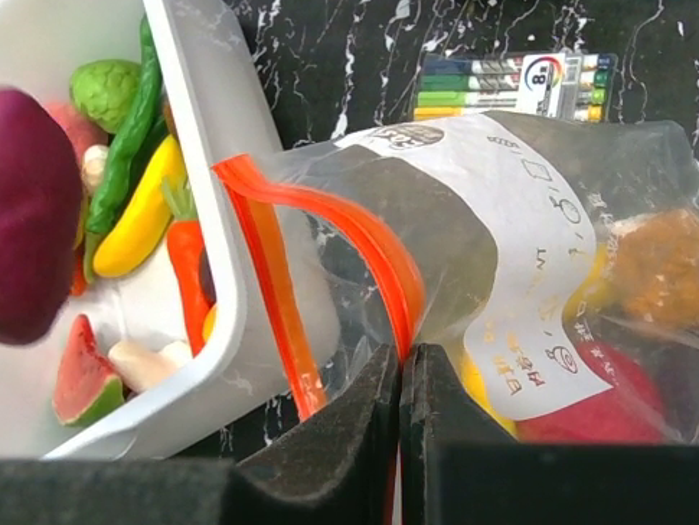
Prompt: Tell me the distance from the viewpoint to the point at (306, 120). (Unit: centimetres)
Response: 54.5 centimetres

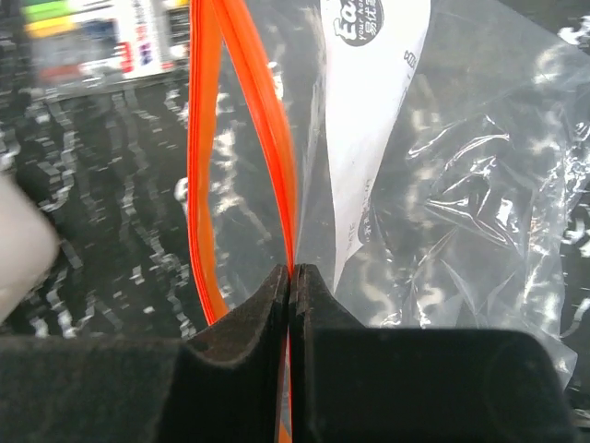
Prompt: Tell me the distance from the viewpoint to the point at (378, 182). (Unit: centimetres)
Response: 30.5 centimetres

